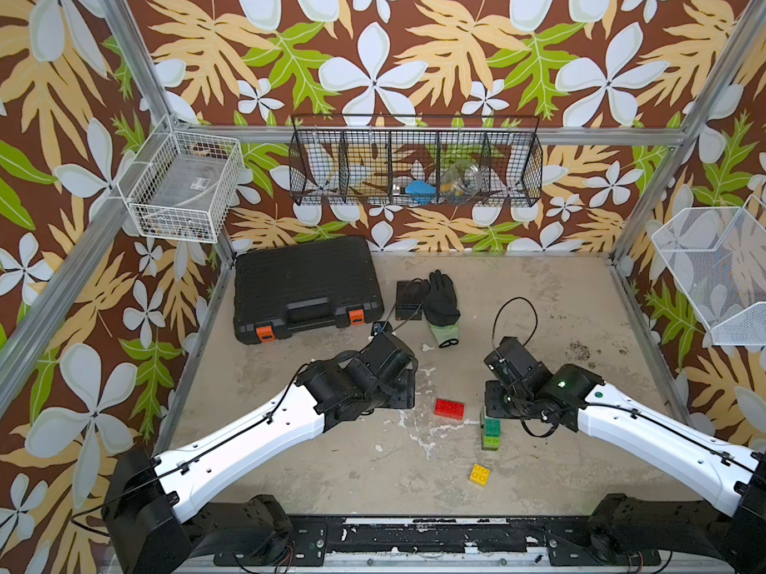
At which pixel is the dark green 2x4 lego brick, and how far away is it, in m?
(493, 427), 0.845 m
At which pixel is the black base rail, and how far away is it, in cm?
(553, 545), 75.2 cm
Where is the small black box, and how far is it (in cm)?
(409, 300), 106.1 cm
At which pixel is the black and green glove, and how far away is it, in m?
(441, 312), 1.079 m
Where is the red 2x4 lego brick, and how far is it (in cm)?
(442, 408), 90.8 cm
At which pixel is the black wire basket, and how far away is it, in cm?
(343, 161), 98.5 cm
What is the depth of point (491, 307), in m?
1.101
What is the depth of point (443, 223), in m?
1.175
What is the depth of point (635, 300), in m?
1.188
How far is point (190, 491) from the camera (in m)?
0.411
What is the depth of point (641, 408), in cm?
51.3
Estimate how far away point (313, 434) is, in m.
0.512
